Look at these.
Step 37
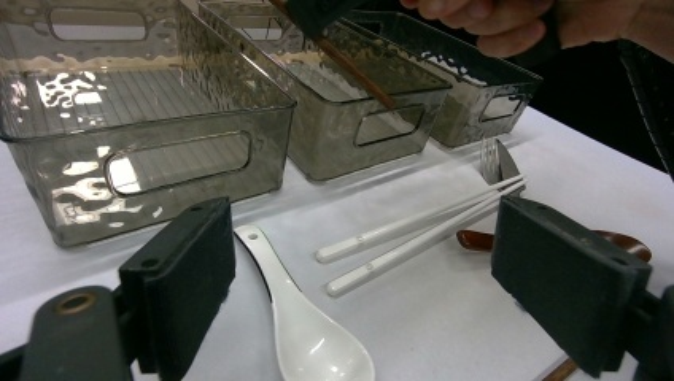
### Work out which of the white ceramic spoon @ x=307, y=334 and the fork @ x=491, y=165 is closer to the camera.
The white ceramic spoon

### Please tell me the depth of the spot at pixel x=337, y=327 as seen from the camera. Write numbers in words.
One hundred eighty-five millimetres

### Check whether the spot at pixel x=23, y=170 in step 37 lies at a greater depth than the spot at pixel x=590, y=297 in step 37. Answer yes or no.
Yes

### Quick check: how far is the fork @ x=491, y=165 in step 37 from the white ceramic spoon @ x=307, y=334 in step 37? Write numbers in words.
Two hundred eighty-five millimetres

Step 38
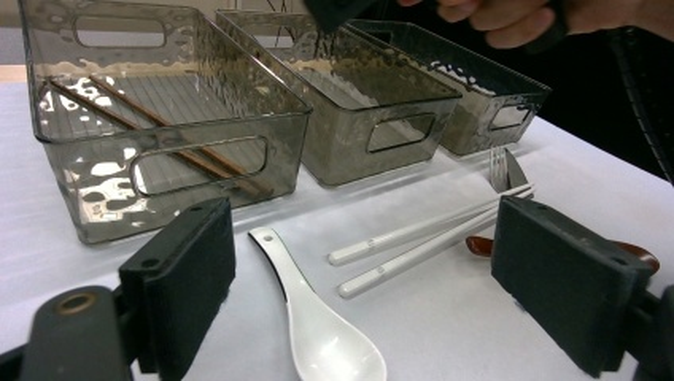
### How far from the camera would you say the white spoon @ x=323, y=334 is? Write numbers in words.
One hundred eighty-seven millimetres

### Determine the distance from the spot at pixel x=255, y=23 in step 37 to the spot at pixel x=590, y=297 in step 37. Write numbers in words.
Four hundred seventy-six millimetres

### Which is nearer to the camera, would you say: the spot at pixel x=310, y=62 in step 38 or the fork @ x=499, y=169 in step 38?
The fork @ x=499, y=169 in step 38

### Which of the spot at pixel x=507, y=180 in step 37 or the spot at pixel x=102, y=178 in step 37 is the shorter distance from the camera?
The spot at pixel x=102, y=178 in step 37

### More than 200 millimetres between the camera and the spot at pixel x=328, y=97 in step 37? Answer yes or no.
Yes

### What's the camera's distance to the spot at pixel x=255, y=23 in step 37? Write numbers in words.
Four hundred forty-seven millimetres

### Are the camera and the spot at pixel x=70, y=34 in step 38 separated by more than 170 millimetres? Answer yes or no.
Yes

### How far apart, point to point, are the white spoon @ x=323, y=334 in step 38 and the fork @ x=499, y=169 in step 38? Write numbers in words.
Two hundred ninety-four millimetres

